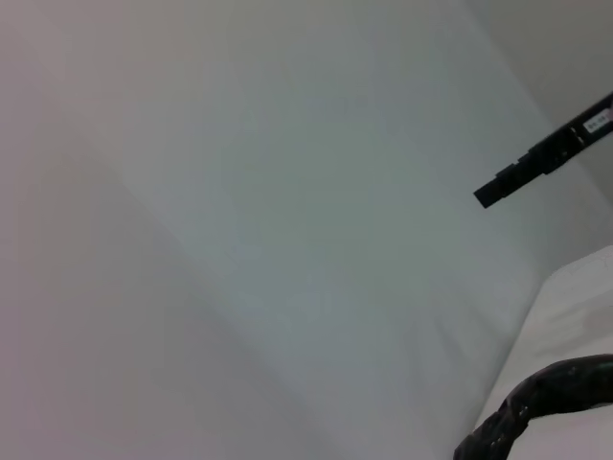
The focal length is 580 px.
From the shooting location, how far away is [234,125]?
0.481 m

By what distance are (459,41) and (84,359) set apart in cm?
64.0

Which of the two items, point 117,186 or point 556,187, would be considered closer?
point 117,186

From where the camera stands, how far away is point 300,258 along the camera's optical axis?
1.536 feet

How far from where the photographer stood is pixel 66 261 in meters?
0.367

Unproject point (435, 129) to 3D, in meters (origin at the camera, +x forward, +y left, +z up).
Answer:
(0.661, -0.152, 0.116)

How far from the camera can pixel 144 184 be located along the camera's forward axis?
1.362 feet

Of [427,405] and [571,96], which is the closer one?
[427,405]

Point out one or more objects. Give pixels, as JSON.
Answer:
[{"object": "handle", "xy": [546, 407]}]

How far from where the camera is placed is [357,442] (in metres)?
0.435

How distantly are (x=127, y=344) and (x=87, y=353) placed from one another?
0.025 metres

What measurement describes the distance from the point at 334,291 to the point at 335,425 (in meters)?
0.104

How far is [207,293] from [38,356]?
0.378 ft

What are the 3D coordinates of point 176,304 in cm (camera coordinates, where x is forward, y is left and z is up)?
(39.6, 8.4, -4.9)

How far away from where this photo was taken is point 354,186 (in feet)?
1.764

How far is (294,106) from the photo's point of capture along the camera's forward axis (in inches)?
20.78

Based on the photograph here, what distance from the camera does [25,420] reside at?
0.321 metres

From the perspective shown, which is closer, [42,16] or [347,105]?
[42,16]
